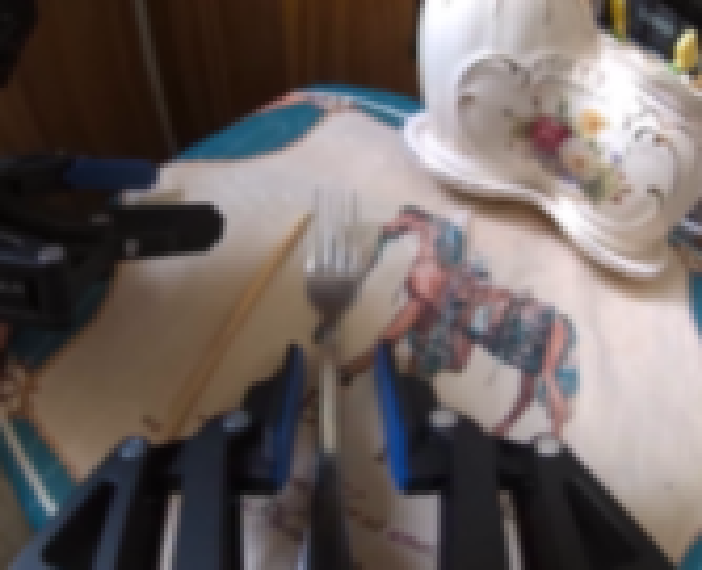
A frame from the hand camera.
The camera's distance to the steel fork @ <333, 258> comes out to 15 centimeters.
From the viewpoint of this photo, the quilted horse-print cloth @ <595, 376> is 12 centimeters away.
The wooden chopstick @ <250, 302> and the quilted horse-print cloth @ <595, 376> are 16 centimeters apart.
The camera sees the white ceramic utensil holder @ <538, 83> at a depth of 11 centimeters.
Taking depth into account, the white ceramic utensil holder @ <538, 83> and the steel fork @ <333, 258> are 12 centimeters apart.
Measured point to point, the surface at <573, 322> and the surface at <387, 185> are 13 centimeters apart.
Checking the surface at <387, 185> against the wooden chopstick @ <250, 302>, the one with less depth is the wooden chopstick @ <250, 302>.
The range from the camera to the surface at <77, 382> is 11 centimeters.
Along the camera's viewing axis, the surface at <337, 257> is 15 centimeters out.
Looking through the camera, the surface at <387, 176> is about 20 centimeters away.
